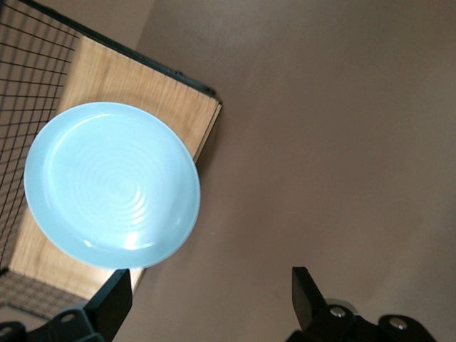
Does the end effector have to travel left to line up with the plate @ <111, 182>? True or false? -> True
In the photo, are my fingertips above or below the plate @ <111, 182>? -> Below
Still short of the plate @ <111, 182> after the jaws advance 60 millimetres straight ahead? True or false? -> True
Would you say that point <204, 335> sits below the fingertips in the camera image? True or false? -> True
